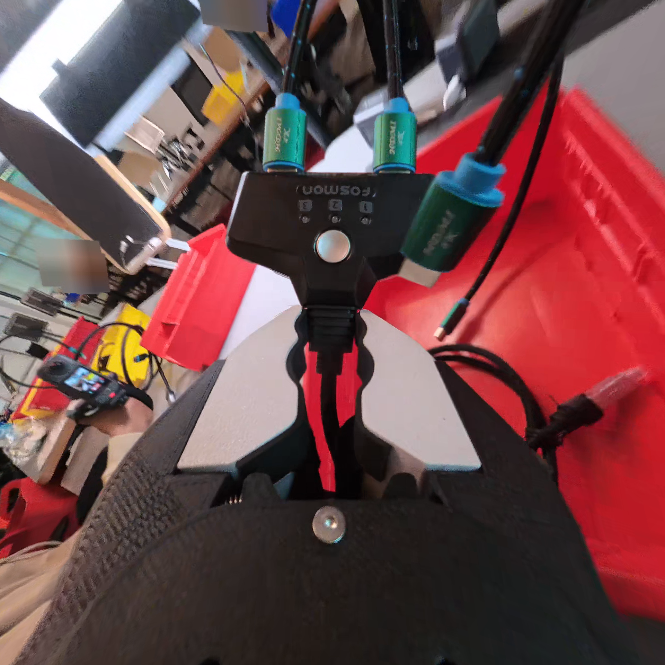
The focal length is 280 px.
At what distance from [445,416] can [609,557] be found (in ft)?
0.586

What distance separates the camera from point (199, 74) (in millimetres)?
2535

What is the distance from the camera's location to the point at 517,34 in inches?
14.31

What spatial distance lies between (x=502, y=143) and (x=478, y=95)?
42.9 cm

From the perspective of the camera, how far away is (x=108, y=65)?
0.352 m

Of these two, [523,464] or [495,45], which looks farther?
[495,45]

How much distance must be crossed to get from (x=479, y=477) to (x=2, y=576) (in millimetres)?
989

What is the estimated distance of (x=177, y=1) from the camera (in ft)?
1.151

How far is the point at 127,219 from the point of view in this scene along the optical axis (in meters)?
0.701

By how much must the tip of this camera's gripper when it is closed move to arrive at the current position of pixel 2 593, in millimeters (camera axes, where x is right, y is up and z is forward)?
(-634, -511, 394)

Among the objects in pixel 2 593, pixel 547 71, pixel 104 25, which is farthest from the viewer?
pixel 2 593

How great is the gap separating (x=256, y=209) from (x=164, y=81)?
0.466 m

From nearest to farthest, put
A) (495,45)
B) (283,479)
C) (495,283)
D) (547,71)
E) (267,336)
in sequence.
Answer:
(547,71) < (267,336) < (283,479) < (495,283) < (495,45)

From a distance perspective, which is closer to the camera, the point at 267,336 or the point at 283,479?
the point at 267,336

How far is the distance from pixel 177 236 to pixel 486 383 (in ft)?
14.362

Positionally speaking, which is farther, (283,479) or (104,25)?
(104,25)

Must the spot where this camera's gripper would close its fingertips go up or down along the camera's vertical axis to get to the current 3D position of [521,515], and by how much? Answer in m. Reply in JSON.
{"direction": "down", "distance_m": 0.045}

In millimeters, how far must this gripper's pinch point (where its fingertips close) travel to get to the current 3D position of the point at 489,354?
156

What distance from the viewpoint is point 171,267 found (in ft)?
2.956

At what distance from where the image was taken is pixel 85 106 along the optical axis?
35.9 centimetres

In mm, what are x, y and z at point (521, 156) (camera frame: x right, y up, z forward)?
(155, 144, 229)

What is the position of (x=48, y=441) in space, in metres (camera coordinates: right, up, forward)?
(-1.193, -0.459, 1.173)

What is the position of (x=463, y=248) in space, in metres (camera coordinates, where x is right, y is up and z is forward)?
(0.040, 0.025, 0.084)

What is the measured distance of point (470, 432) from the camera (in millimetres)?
70

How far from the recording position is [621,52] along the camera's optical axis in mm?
266

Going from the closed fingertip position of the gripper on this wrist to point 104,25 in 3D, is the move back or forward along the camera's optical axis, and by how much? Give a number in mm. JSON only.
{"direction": "forward", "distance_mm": 198}

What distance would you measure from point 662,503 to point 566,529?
0.175m
